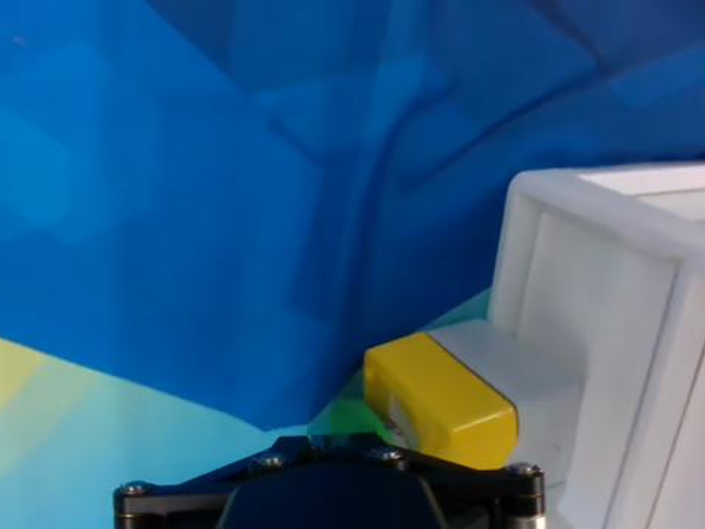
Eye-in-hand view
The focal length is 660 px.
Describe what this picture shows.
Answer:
A black gripper reaches toward a yellow and white block-shaped object beside a white box-like container, on a surface patterned in blue, turquoise and yellow.
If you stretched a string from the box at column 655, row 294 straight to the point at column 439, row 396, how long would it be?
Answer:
Roughly 93 mm.
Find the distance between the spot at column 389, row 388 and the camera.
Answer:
Roughly 294 mm.
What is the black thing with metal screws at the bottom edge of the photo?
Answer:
A robot gripper
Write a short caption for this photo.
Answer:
A gripper closes in on a small two-tone object over a colourful cloth.
